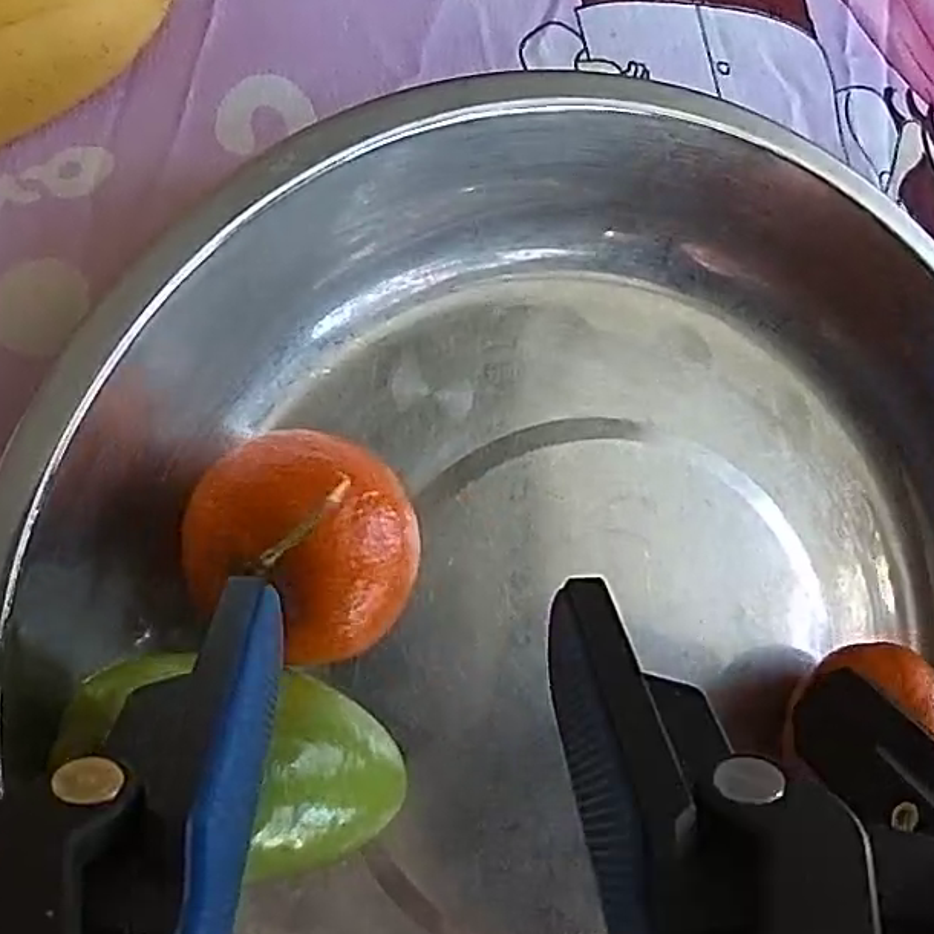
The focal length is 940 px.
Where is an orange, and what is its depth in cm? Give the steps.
Position in the image: (305, 513)
Endpoints: (200, 480), (405, 603)
Apparent size = √((405 − 200)² + (603 − 480)²) = 239 px
True size ≈ 3.5 cm
Distance = focal length × true size / apparent size = 940 × 3.5 / 239 = 13.8 cm
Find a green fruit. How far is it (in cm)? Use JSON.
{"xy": [331, 789], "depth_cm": 12.3}
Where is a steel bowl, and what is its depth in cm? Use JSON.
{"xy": [628, 333], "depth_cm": 18.8}
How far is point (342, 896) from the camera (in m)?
0.147
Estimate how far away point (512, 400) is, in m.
0.180
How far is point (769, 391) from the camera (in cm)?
19.5
